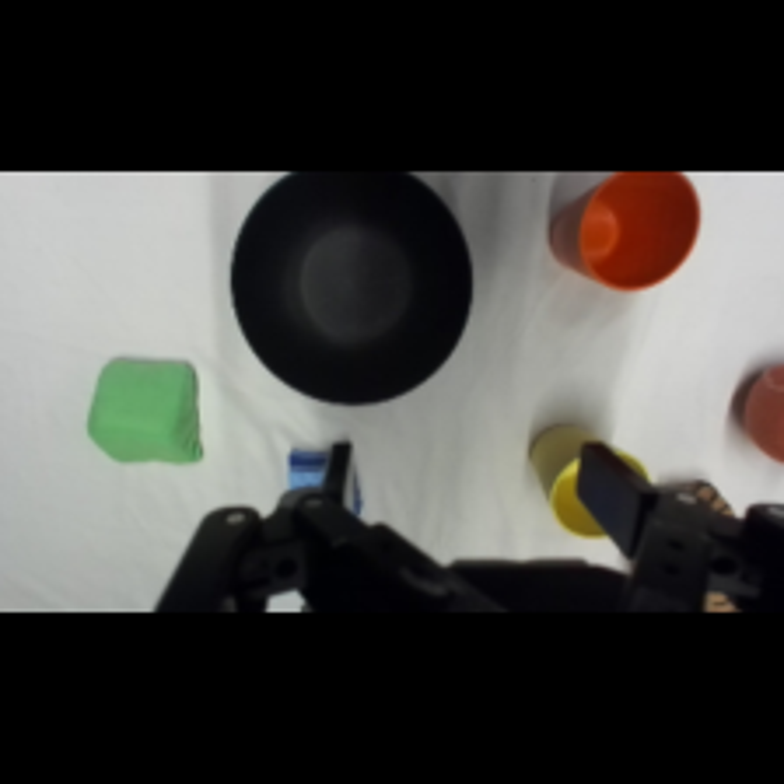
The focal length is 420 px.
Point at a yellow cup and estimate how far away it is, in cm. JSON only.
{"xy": [558, 453], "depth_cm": 35.9}
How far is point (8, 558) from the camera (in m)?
0.439
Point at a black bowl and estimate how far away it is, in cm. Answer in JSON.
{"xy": [351, 288], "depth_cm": 36.4}
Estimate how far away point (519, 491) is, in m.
0.426
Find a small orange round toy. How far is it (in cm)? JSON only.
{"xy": [764, 400], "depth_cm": 35.9}
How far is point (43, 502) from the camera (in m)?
0.422
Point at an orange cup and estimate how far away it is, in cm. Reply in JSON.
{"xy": [631, 232], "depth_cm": 33.5}
